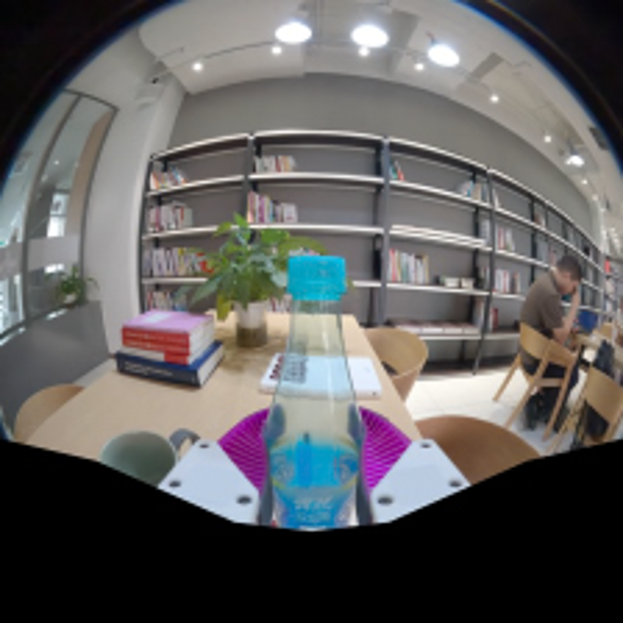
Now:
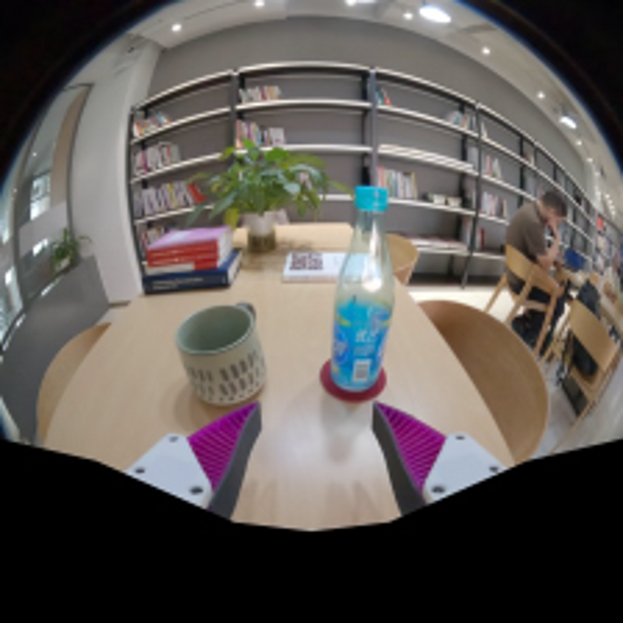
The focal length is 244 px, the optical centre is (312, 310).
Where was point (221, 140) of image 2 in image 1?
[233, 210]
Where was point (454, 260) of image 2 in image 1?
[466, 345]
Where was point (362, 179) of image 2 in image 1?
[374, 263]
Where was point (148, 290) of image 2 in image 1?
[121, 369]
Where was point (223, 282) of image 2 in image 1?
[193, 382]
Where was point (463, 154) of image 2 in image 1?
[475, 229]
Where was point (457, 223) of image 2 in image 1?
[470, 305]
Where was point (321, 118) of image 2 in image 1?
[334, 195]
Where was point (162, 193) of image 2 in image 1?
[171, 256]
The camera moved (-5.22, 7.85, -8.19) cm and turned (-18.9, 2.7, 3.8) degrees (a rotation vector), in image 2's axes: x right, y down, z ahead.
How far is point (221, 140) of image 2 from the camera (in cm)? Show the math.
Same point in image 1: (233, 210)
Lens distortion: too large to triangulate
Depth: about 162.1 cm
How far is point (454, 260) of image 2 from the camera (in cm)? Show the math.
Same point in image 1: (466, 345)
Lens distortion: too large to triangulate
Depth: about 228.8 cm
